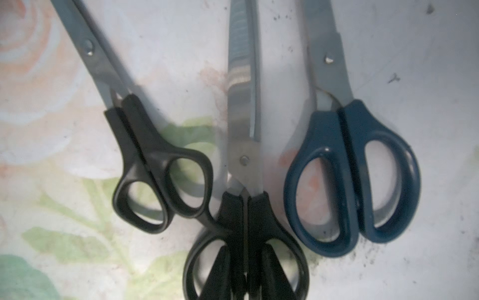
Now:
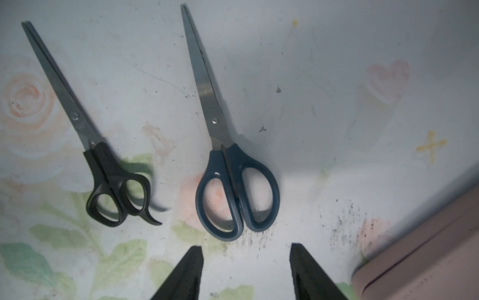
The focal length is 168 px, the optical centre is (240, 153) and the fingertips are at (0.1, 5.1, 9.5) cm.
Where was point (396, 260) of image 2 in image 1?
out of view
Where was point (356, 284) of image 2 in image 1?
out of view
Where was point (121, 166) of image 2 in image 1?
[164, 137]
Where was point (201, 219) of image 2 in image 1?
[295, 223]
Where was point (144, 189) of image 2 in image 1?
[205, 174]
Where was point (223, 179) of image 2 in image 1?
[339, 160]
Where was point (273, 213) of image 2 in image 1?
[405, 216]
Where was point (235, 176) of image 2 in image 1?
[357, 154]
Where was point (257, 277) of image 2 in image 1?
out of view
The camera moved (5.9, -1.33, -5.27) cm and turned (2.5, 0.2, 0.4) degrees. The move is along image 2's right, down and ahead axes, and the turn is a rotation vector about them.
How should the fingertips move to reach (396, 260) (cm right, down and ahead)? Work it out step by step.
Same point in image 1: out of view, so can't triangulate
Depth ≈ 14.6 cm
Right of the camera ≈ 13.6 cm
Down from the camera ≈ 8.6 cm
Offset = (right, down, depth) − fingertips = (13.6, 8.6, 14.6) − (0.1, 5.1, 9.5) = (13.5, 3.5, 5.1) cm
Between the fingers? no
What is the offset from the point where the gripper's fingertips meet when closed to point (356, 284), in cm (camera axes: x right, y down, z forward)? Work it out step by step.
Same point in image 1: out of view, so can't triangulate
Depth ≈ 14.8 cm
Right of the camera ≈ 10.2 cm
Down from the camera ≈ 10.7 cm
Offset = (right, down, depth) − fingertips = (10.2, 10.7, 14.8) − (0.1, 5.1, 9.5) = (10.1, 5.6, 5.3) cm
Between the fingers? no
